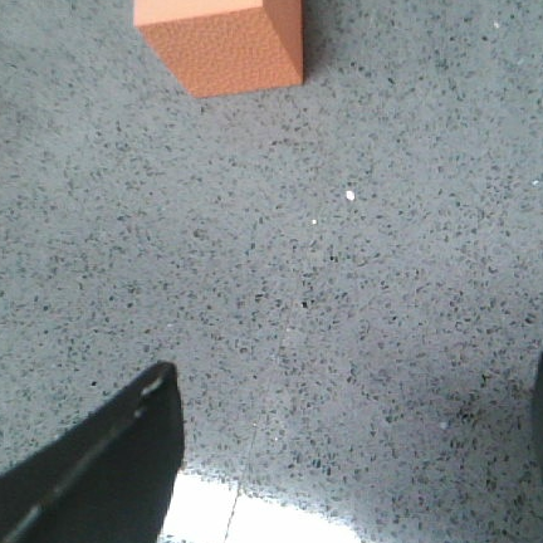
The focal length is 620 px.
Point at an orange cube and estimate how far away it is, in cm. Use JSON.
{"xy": [216, 9], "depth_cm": 26.5}
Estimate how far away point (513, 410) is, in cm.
24.6
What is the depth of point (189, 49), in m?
0.286
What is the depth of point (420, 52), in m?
0.310
